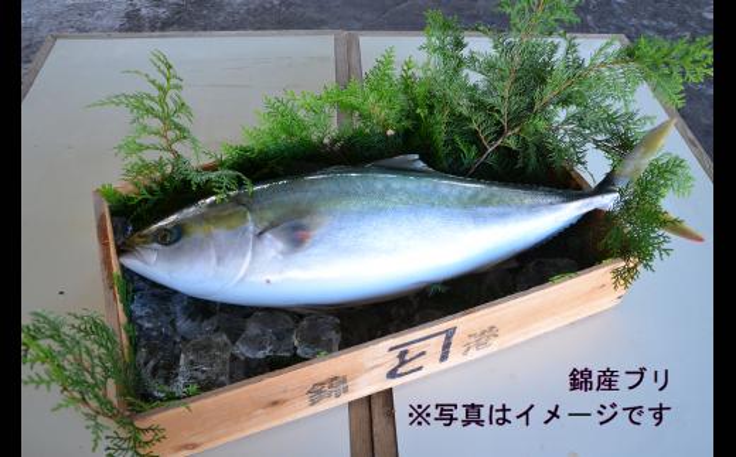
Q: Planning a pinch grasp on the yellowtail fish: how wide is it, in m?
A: 0.19
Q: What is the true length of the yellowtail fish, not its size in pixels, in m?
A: 0.79
